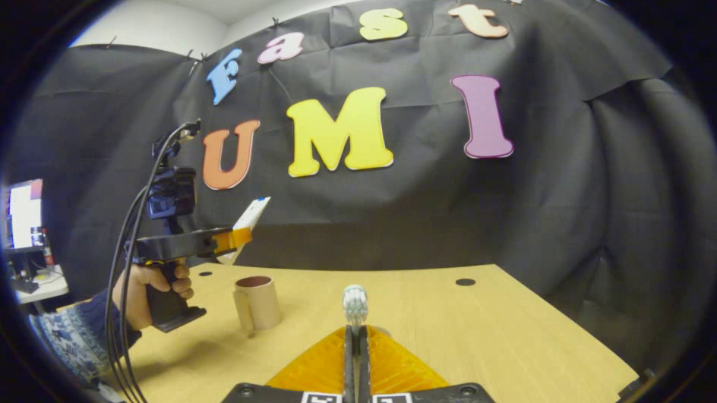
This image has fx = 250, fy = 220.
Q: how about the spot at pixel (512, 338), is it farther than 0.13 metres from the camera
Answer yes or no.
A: Yes.
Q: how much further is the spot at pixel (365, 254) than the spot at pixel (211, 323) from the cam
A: The spot at pixel (365, 254) is farther by 0.381 metres.
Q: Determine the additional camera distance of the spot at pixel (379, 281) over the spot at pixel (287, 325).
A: Something like 0.246 metres.
